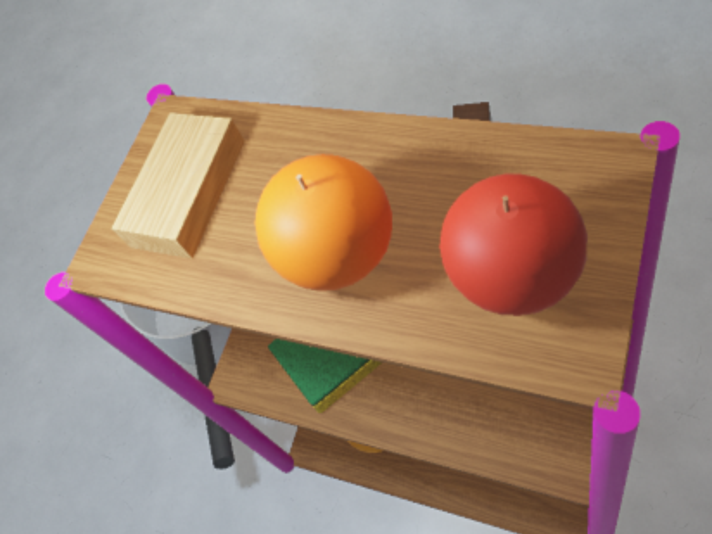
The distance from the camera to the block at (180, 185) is 446 millimetres.
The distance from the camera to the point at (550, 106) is 994 millimetres.
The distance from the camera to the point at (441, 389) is 610 millimetres.
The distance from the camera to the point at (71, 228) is 1103 millimetres.
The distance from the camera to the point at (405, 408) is 610 millimetres.
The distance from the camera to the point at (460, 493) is 790 millimetres.
